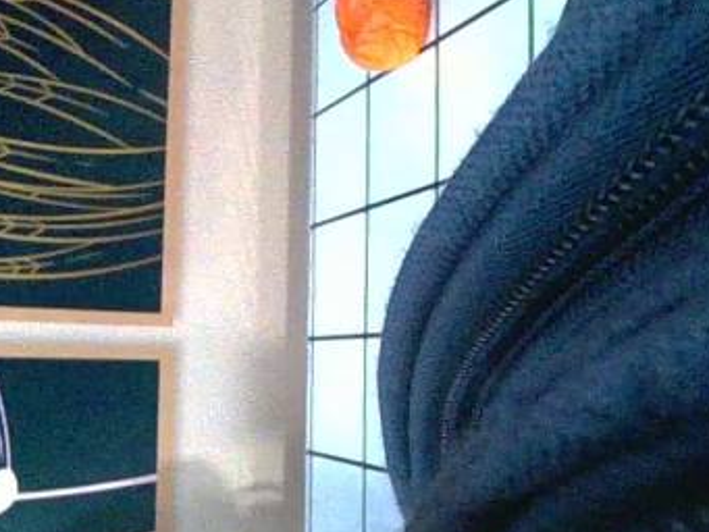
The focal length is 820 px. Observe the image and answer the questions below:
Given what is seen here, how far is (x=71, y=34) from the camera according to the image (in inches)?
29.71

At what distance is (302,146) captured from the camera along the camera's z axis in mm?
785

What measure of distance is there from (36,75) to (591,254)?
0.73 m

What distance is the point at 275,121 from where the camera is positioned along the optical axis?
0.83 meters

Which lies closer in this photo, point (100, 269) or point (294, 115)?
point (100, 269)

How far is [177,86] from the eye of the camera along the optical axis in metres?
0.79

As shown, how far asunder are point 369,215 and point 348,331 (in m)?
0.10

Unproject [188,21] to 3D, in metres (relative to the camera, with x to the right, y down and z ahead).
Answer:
(-0.157, -0.231, 0.804)

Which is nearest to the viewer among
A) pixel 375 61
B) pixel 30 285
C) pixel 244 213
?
pixel 375 61

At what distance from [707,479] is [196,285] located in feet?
2.42

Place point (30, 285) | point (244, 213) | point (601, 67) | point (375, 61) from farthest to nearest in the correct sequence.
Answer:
1. point (244, 213)
2. point (30, 285)
3. point (375, 61)
4. point (601, 67)

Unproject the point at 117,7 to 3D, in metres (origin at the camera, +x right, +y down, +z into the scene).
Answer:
(-0.215, -0.235, 0.775)

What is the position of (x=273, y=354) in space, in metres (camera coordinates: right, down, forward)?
(-0.079, 0.087, 0.805)

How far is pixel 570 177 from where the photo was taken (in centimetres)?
9.5

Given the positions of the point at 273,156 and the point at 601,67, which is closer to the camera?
the point at 601,67

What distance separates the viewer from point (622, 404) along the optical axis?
6.9 cm

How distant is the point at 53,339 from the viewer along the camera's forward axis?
71.9cm

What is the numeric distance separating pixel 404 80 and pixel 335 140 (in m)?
0.11

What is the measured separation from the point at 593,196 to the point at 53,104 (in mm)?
722

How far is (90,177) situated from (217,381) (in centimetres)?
21.7

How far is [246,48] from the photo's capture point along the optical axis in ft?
2.71

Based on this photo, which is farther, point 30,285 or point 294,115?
point 294,115

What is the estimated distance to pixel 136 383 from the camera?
0.75m
